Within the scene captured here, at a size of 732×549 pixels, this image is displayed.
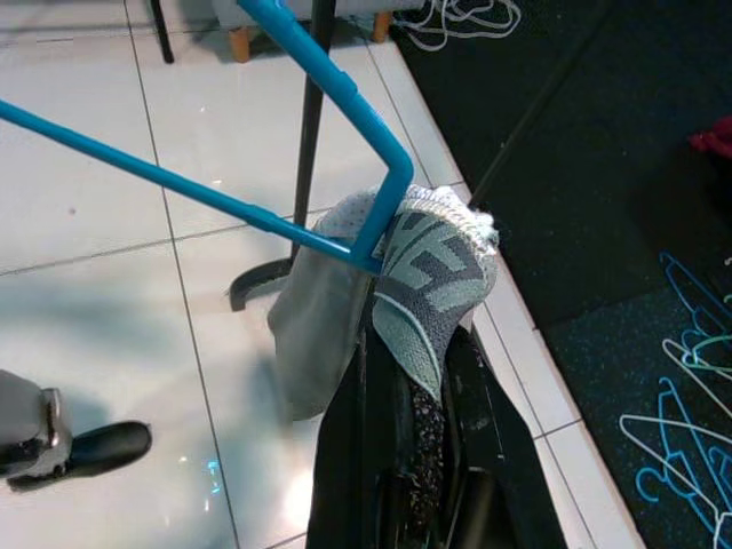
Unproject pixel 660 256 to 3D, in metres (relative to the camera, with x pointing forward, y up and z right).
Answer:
(1.009, 0.031, 0.649)

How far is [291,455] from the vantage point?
2.538ft

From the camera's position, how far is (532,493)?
62 mm

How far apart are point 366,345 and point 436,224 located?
29 mm

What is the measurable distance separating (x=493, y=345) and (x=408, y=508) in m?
0.865

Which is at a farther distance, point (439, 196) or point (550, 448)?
point (550, 448)

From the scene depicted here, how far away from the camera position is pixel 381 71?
1102 mm

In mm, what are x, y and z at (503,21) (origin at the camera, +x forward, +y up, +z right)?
(1224, 669, 368)

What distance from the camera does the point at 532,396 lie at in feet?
2.821

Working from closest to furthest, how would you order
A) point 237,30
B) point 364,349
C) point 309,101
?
point 364,349
point 309,101
point 237,30

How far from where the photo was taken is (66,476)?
2.213ft

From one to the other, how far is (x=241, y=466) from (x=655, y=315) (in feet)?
2.822

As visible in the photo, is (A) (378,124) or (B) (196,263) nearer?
(A) (378,124)

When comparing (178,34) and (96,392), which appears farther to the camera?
(178,34)

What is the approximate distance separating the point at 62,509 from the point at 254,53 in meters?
0.972

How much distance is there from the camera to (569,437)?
838mm

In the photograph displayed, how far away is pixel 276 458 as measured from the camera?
0.769m

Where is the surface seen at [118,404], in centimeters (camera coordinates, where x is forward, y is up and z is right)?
(75.1, -22.0, -40.7)

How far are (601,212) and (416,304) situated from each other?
3.607 feet

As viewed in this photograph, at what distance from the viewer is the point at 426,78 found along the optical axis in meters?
1.110

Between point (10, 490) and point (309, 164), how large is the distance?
0.654 m

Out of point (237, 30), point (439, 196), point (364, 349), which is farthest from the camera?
point (237, 30)

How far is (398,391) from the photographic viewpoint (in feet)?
0.227
